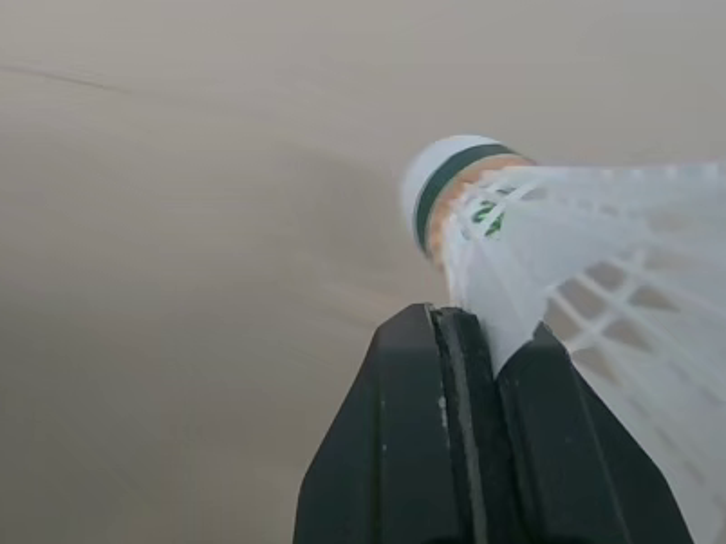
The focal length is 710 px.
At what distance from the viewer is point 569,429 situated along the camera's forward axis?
0.214 ft

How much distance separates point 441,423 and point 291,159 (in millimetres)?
120

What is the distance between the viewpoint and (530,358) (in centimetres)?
7.3

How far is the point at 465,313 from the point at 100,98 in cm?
13.5

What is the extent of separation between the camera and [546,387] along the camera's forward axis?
69 mm

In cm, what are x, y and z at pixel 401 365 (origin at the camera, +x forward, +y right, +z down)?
(7.2, 0.4, 1.0)

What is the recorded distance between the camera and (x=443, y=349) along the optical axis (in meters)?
0.07

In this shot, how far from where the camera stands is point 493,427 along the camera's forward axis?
0.07 m

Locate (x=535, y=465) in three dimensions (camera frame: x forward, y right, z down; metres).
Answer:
(0.062, 0.015, 0.017)

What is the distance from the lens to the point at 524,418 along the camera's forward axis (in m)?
0.07

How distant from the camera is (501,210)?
4.17 inches

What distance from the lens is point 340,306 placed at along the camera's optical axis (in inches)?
5.75

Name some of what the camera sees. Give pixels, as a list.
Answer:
- shuttlecock (618,277)
